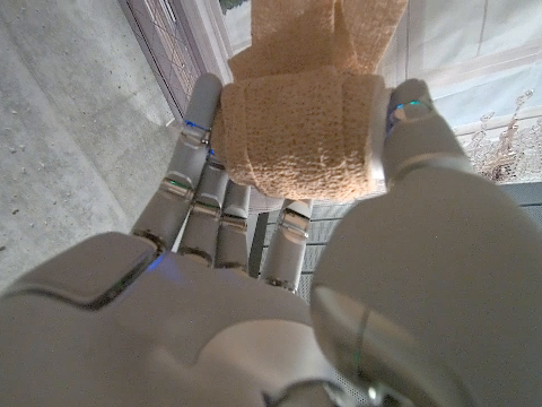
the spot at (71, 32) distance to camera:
0.508 metres
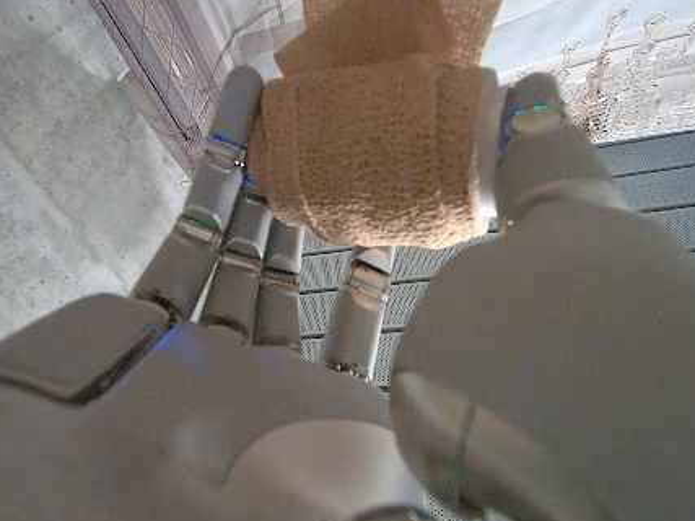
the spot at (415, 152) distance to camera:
0.094 metres
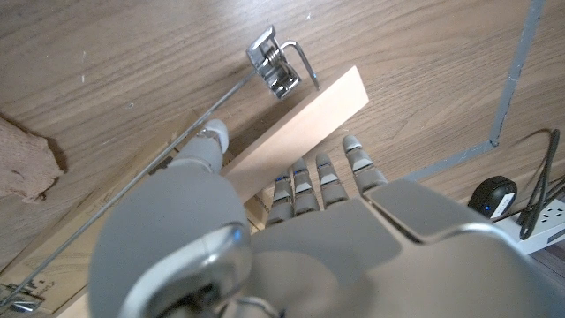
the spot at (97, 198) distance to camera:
0.143 metres
